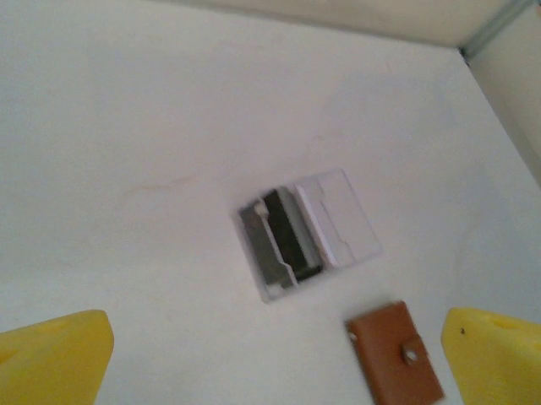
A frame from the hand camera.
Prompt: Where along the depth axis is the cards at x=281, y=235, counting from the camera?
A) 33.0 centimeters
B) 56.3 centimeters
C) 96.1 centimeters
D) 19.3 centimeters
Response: A) 33.0 centimeters

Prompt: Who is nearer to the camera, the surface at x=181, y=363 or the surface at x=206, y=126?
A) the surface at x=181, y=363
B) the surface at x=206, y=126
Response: A) the surface at x=181, y=363

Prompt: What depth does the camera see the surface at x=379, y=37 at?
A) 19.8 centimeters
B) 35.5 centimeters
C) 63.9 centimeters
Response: C) 63.9 centimeters

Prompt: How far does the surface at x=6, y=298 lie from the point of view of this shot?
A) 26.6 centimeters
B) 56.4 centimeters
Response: A) 26.6 centimeters

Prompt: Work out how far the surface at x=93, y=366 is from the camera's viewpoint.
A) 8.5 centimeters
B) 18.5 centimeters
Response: A) 8.5 centimeters

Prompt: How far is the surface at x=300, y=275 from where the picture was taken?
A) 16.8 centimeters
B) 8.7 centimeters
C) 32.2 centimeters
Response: C) 32.2 centimeters

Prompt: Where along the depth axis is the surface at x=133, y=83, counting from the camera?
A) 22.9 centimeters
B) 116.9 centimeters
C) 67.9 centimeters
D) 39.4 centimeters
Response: D) 39.4 centimeters

